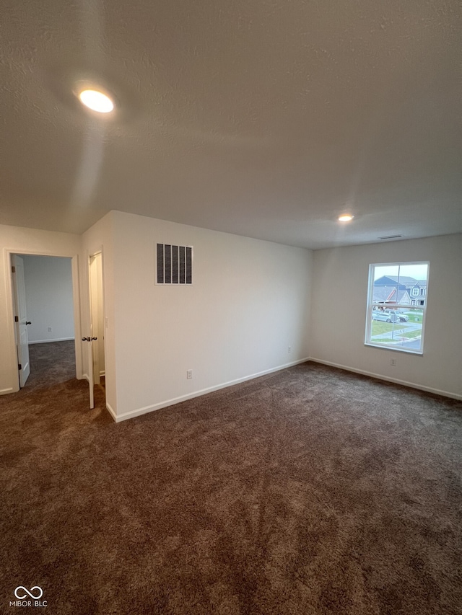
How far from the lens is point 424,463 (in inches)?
93.4

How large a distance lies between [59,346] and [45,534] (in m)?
5.89

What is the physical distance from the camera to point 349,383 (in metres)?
4.31

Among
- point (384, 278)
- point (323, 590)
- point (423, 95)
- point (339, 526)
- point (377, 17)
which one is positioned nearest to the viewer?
point (377, 17)

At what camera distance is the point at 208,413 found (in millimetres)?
3162

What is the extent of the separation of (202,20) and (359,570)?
2.66 meters

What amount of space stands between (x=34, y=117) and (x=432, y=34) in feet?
5.48

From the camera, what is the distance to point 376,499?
1.95 m

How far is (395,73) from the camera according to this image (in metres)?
0.95

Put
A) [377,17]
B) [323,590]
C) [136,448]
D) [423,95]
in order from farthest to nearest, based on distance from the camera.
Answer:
[136,448], [323,590], [423,95], [377,17]

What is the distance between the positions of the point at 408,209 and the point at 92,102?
2884 mm

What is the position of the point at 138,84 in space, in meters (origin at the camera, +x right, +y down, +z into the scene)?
(-0.38, -0.92, 1.02)

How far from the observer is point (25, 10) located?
0.74m

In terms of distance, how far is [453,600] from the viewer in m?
1.31

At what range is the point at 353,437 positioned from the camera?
2746mm

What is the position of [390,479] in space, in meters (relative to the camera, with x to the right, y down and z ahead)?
(1.39, 1.50, 2.15)

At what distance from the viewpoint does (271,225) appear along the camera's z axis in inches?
131

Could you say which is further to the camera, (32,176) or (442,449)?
(442,449)

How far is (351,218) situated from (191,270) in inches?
82.7

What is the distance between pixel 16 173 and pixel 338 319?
17.0 feet

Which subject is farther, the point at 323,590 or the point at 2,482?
the point at 2,482

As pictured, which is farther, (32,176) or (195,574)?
(32,176)

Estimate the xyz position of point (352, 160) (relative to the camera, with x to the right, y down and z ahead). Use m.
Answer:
(0.79, -0.95, 1.60)
